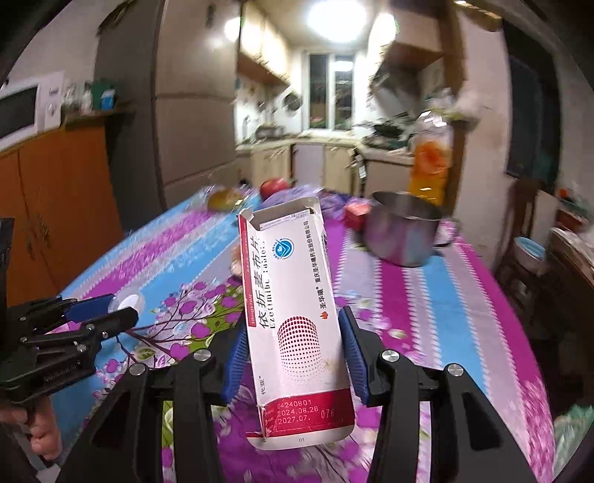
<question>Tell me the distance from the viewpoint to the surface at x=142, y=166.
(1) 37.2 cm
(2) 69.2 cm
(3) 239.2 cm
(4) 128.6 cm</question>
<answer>2</answer>
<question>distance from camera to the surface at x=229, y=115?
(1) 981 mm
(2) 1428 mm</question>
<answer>1</answer>
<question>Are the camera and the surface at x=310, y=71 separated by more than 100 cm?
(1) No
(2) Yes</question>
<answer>2</answer>
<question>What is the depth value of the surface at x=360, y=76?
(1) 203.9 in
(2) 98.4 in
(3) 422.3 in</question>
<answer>2</answer>
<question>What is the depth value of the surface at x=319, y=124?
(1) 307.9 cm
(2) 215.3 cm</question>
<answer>1</answer>
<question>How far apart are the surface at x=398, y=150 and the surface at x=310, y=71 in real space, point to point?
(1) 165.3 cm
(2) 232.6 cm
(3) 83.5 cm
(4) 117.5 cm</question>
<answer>2</answer>
